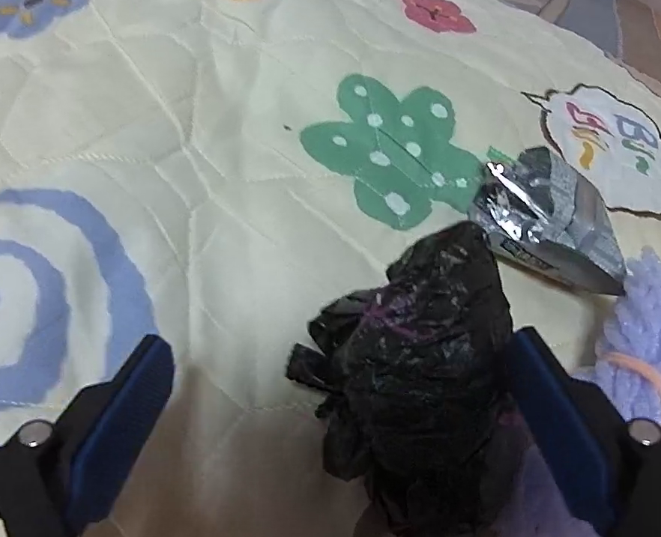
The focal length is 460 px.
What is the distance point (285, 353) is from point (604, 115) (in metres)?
0.324

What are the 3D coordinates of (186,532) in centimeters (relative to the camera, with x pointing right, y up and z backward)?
(-4.1, -7.6, -11.1)

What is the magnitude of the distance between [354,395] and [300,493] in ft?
0.139

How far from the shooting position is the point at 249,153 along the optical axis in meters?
0.204

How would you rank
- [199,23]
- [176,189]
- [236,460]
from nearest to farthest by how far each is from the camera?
[236,460] < [176,189] < [199,23]

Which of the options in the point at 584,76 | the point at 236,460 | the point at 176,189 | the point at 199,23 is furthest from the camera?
the point at 584,76

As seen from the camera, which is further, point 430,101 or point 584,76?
point 584,76

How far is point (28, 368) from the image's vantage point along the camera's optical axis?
0.121 m

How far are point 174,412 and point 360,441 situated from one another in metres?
0.058

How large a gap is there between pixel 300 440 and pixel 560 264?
0.128 meters

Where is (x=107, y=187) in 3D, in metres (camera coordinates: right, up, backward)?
(-0.087, 0.030, -0.163)

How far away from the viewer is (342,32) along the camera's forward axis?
257mm

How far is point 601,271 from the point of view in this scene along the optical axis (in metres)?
0.173

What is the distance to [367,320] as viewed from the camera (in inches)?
4.63

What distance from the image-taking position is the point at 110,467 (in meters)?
0.077

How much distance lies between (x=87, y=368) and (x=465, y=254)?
0.118m

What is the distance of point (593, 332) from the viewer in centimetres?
18.3

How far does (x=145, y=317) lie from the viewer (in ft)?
0.473

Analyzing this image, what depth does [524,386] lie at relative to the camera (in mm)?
98

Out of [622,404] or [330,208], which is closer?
[622,404]

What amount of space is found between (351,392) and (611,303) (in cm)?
15.6

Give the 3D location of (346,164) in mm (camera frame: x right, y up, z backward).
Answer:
(7, 48, -211)

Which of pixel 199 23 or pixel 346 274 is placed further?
pixel 199 23
